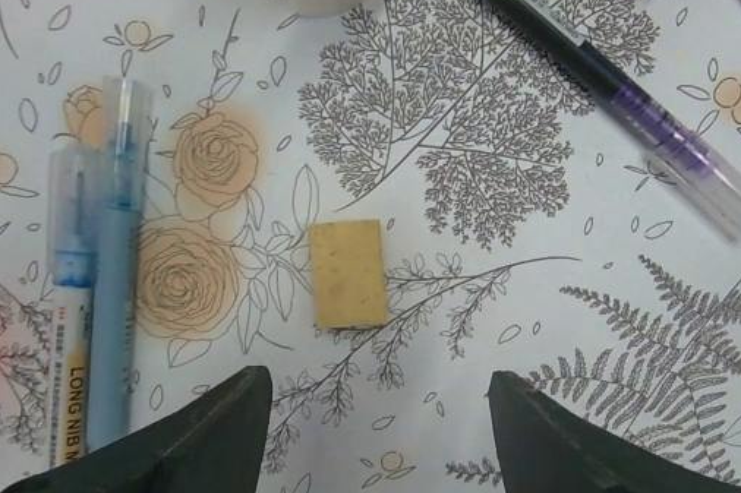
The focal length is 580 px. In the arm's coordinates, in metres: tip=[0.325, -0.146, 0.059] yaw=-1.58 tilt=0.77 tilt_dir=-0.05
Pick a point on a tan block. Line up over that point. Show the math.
Tan block: pixel (347, 271)
Where the gripper would land: (375, 353)
Offset right in the image ≈ -0.009 m
Offset up in the image ≈ 0.028 m
Image right, in the arm's axes = (cos(yaw), sin(yaw)) = (cos(-1.58), sin(-1.58)) = (-0.009, -1.000)
Image up, in the arm's axes = (-sin(yaw), cos(yaw)) = (1.000, -0.009)
Move = offset right · image right + offset up · image up = -0.009 · (-0.009, -1.000) + 0.028 · (1.000, -0.009) = (0.028, 0.009) m
Target = tip + move = (0.325, -0.146) + (0.028, 0.009) = (0.353, -0.137) m
Distance to move = √(0.028² + 0.009²) = 0.029 m
Lined up before the move (within 0.02 m)? 0.029 ≥ 0.02, so no
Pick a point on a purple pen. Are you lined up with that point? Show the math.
Purple pen: pixel (630, 110)
Where the gripper would land: (375, 353)
Offset right in the image ≈ 0.077 m
Offset up in the image ≈ 0.078 m
Image right, in the arm's axes = (cos(yaw), sin(yaw)) = (cos(-1.58), sin(-1.58)) = (-0.009, -1.000)
Image up, in the arm's axes = (-sin(yaw), cos(yaw)) = (1.000, -0.009)
Move = offset right · image right + offset up · image up = 0.077 · (-0.009, -1.000) + 0.078 · (1.000, -0.009) = (0.077, -0.078) m
Target = tip + move = (0.325, -0.146) + (0.077, -0.078) = (0.402, -0.224) m
Distance to move = √(0.077² + (-0.078)²) = 0.110 m
Lined up (within 0.02 m)? 0.110 ≥ 0.02, so no
